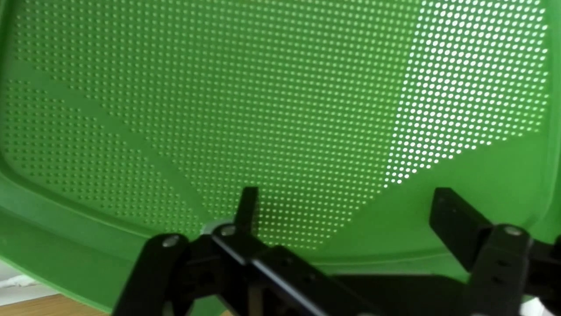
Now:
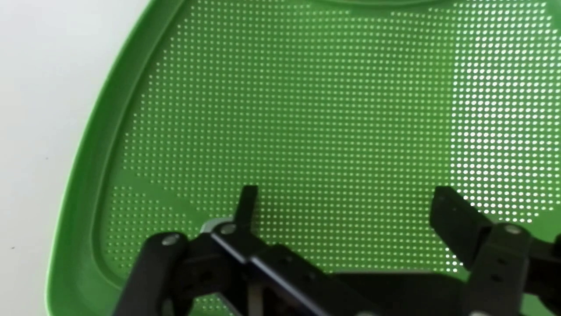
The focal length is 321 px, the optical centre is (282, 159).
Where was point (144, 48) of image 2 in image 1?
out of view
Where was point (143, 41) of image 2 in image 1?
out of view
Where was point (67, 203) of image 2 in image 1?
out of view
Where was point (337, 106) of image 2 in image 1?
[272, 16]
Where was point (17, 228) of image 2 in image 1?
out of view
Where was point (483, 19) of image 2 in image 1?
out of view
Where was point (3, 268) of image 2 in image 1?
out of view
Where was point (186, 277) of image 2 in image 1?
on the gripper
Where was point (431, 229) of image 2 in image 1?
moved
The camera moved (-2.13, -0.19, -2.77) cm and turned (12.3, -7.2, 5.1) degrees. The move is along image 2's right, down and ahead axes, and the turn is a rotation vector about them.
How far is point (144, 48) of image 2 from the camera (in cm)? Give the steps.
Same point in image 1: out of view, so can't triangulate
Estimated depth ≈ 18.4 cm
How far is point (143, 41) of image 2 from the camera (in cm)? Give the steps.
Same point in image 1: out of view, so can't triangulate
Estimated depth ≈ 18.3 cm
